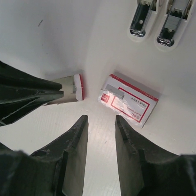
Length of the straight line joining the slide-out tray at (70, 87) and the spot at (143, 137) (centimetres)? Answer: Close to 18.2 centimetres.
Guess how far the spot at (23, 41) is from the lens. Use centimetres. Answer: It's 29.6 centimetres away.
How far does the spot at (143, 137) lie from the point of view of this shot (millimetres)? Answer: 95 millimetres from the camera.
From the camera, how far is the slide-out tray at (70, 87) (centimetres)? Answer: That's 26.0 centimetres.
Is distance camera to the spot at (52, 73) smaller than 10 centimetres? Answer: No.
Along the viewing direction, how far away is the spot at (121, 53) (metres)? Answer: 0.224 metres.
